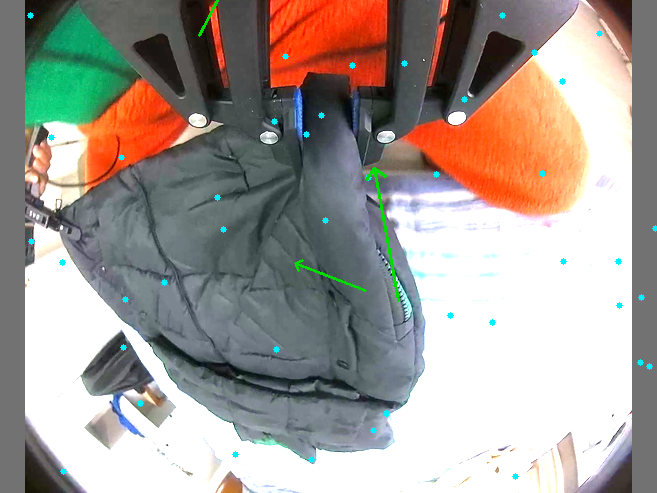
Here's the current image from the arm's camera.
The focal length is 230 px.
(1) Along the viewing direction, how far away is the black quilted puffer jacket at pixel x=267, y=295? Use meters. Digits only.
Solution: 0.195
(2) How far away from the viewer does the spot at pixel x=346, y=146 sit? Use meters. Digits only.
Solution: 0.088
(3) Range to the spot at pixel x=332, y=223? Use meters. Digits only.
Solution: 0.105
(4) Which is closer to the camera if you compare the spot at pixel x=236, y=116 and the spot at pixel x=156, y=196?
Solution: spot at pixel x=236, y=116
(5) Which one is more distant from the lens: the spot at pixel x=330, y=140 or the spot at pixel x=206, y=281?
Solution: spot at pixel x=206, y=281
